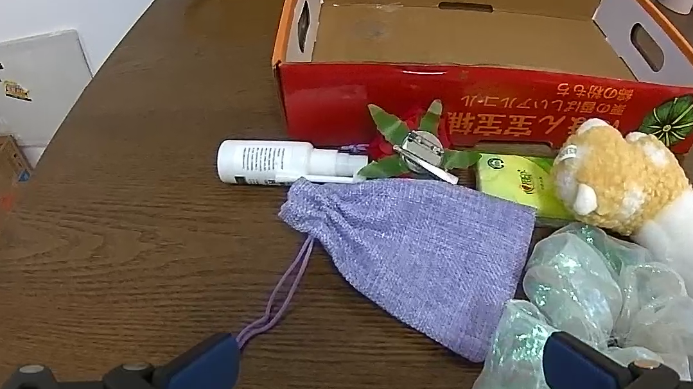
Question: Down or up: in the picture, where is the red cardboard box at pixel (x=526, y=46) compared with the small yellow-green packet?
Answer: up

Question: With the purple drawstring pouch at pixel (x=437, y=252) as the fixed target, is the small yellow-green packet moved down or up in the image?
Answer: down

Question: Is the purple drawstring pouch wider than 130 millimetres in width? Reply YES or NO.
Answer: NO

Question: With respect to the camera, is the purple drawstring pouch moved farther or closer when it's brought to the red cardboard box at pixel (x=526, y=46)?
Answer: farther

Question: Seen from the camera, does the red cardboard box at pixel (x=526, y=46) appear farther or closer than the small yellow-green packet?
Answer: farther

